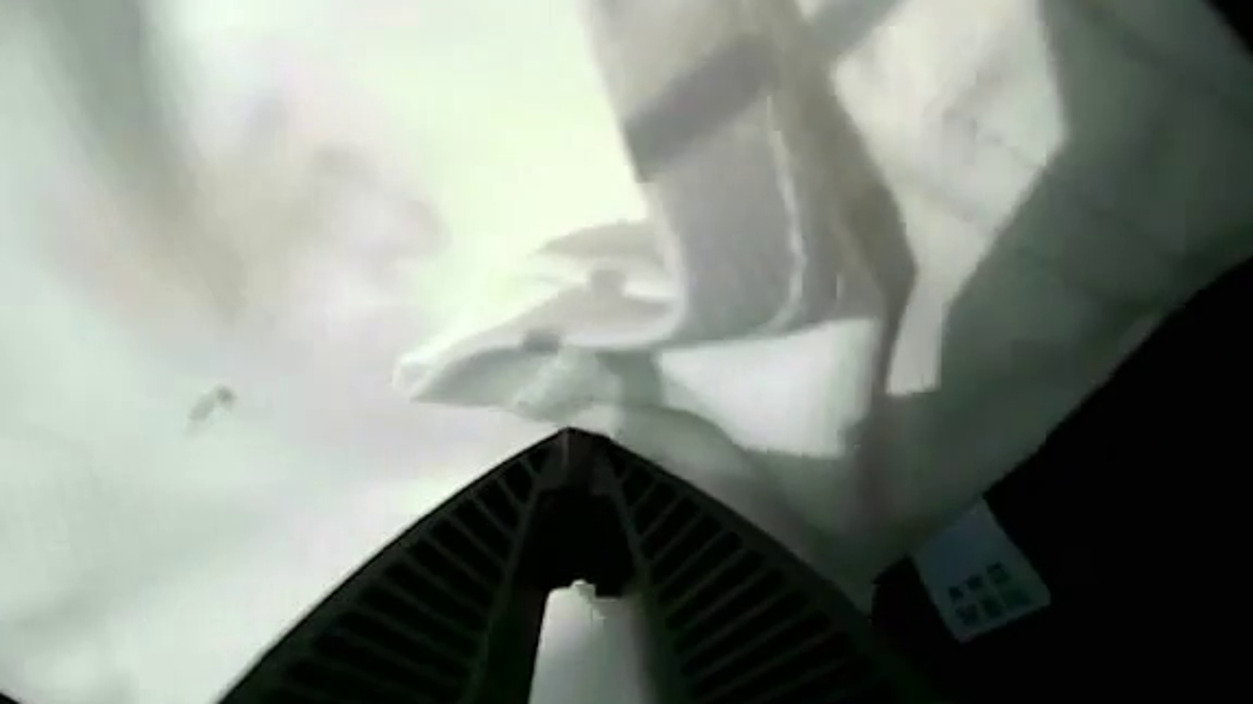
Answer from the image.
the small white tag measured width ... 15 millimeters.
the small white tag depth ... 147 millimeters.
